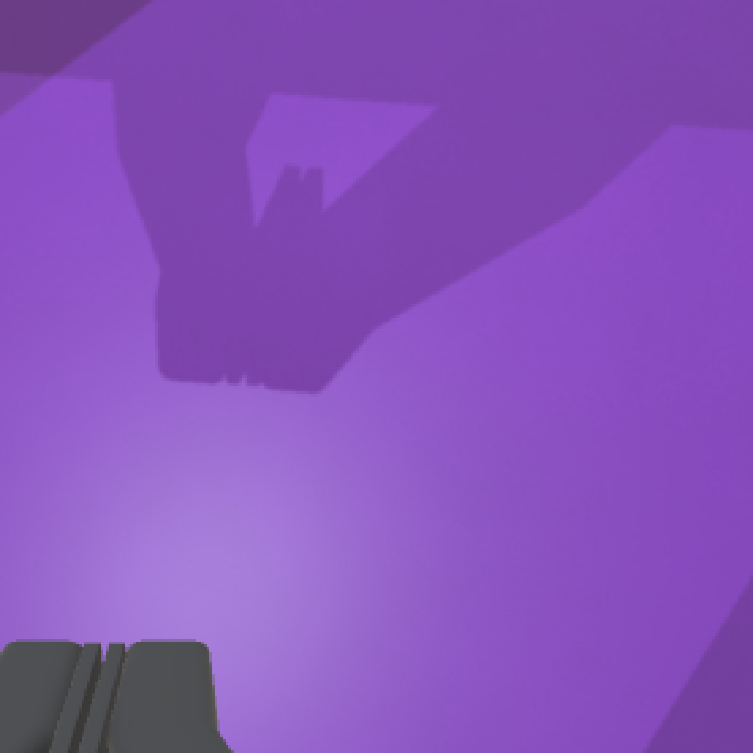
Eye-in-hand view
For the TCP to aim directly at the point at (289, 12), the required in-plane correction is 0.02 m right and 0.07 m up.
The Euclidean distance from the gripper fingertips to the bin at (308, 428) is 0.06 m.
Counting only the direction the gripper points, the point at (289, 12) is ahead of the jaw tips by 0.05 m.
